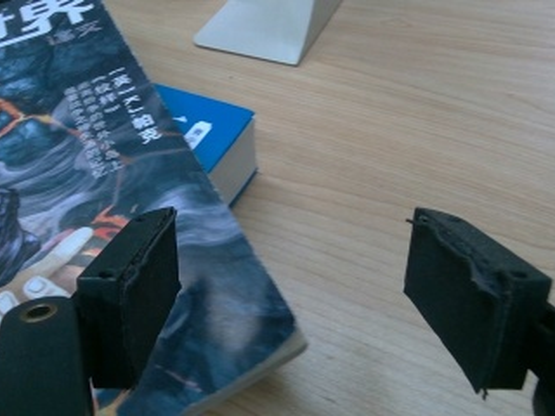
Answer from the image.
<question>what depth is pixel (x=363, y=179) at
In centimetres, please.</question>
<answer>Approx. 19.0 centimeters.</answer>
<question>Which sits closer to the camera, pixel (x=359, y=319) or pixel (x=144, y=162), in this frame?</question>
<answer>Pixel (x=144, y=162).</answer>
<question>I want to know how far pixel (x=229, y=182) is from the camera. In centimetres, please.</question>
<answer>Approx. 16.9 centimeters.</answer>
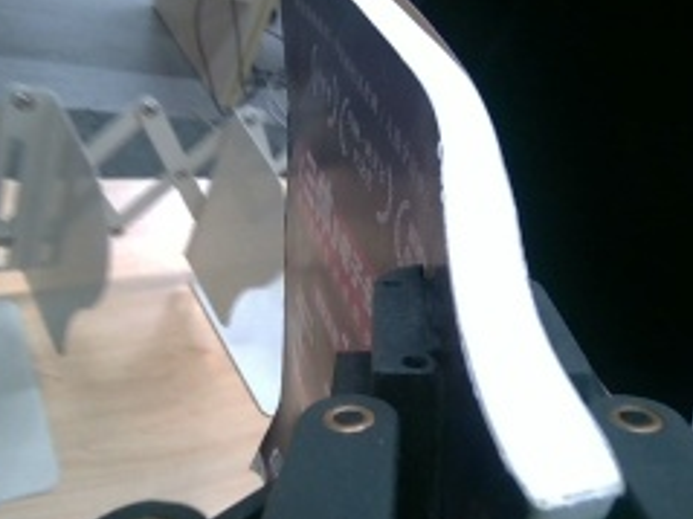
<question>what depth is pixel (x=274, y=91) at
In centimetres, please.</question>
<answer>Approx. 211.6 centimeters.</answer>
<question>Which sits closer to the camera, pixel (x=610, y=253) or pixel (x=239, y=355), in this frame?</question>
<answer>Pixel (x=239, y=355).</answer>
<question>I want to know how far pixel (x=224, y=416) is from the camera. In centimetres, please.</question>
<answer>Approx. 42.6 centimeters.</answer>
